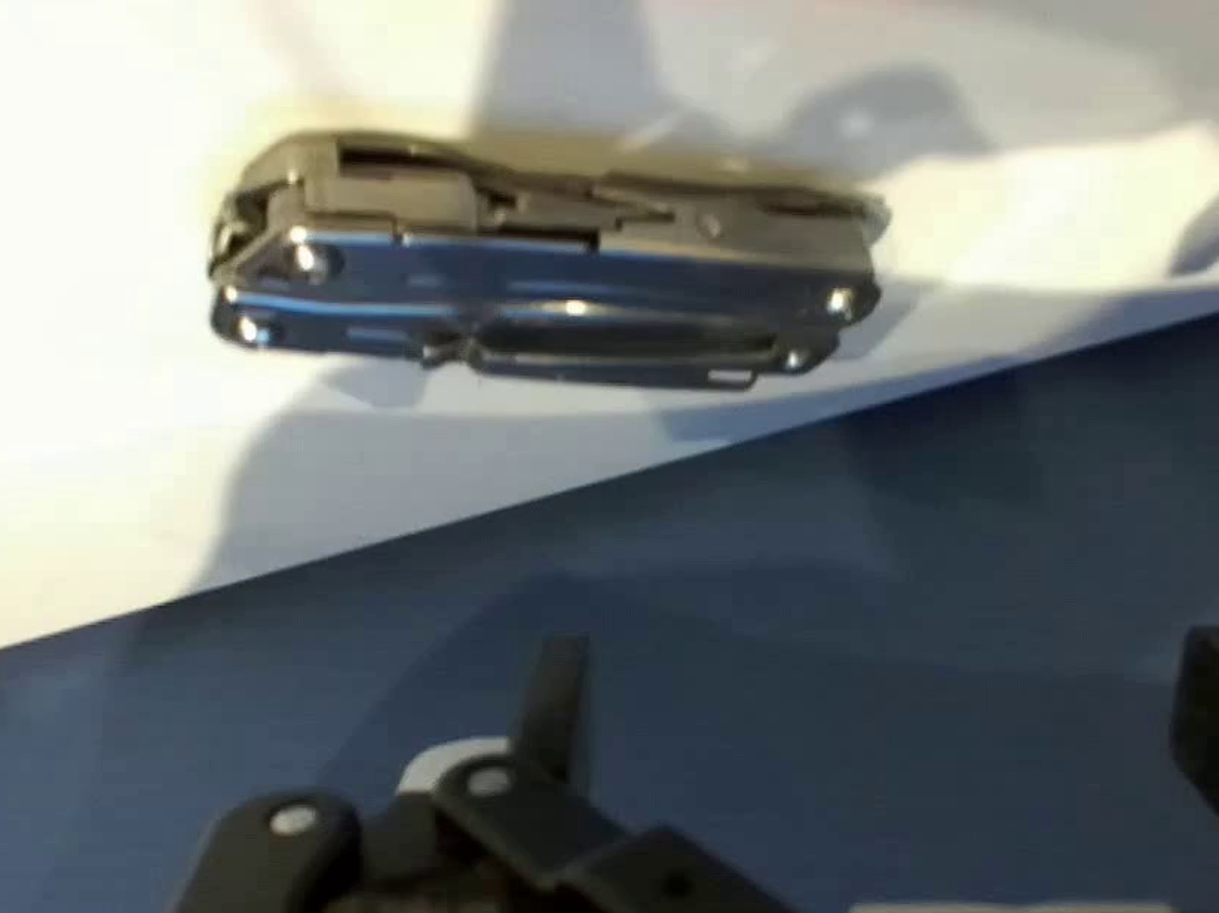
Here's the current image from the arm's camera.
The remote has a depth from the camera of 156 mm.
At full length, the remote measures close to 96 mm.
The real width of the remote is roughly 38 mm.
